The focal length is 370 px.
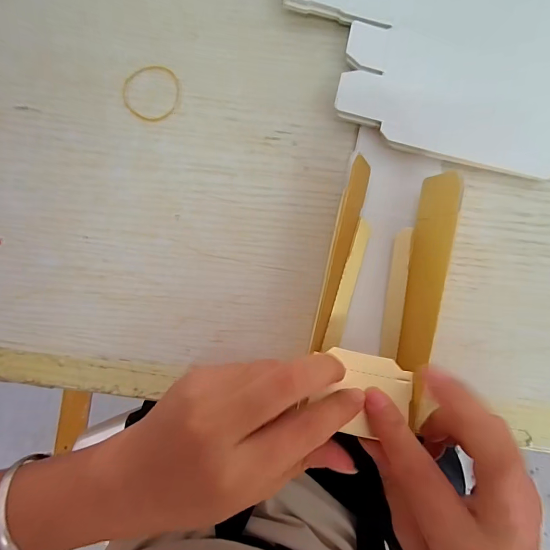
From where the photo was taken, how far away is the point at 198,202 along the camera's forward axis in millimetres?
222

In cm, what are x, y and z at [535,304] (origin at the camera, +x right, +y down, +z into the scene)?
(14.9, 1.7, 20.9)

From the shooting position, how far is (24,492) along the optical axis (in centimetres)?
19.3

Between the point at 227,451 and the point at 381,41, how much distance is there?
0.232 m

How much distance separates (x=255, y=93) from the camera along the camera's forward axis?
0.225 metres

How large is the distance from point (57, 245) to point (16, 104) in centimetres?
9.5

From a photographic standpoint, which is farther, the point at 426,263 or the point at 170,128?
the point at 170,128

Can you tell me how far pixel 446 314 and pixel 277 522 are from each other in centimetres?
22.1

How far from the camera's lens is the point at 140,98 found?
0.226 meters

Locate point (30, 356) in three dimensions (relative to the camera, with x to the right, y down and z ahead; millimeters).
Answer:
(-146, 48, 217)

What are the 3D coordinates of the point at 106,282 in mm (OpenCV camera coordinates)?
(-100, 4, 218)

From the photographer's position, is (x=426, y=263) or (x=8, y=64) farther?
(x=8, y=64)

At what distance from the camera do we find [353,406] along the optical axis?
0.170 meters

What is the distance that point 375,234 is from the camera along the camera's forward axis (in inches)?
8.36

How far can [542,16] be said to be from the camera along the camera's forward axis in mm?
213

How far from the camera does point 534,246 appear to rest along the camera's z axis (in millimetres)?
211

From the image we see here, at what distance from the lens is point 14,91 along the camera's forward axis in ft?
0.752

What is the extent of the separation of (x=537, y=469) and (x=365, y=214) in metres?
1.021

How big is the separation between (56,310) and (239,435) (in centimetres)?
14.6

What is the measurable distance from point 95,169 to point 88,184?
0.010 meters

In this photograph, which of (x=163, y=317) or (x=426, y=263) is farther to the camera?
(x=163, y=317)
